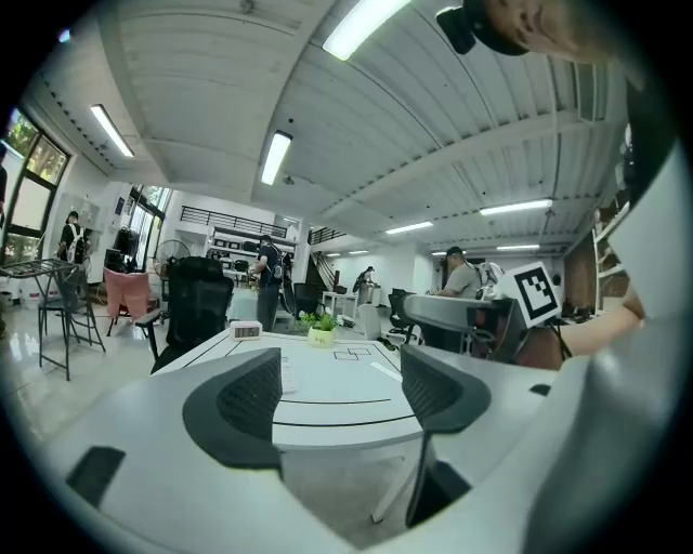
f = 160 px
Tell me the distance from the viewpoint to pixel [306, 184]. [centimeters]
That's 287.1 centimeters.
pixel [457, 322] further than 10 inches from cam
No.
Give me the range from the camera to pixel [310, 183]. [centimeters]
Looks like 282.2 centimeters.
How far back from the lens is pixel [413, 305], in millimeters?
Around 168 millimeters.
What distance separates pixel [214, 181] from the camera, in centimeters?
I'd say 252.1 centimeters.
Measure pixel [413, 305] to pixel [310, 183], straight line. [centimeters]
Best guess: 324.5 centimeters.
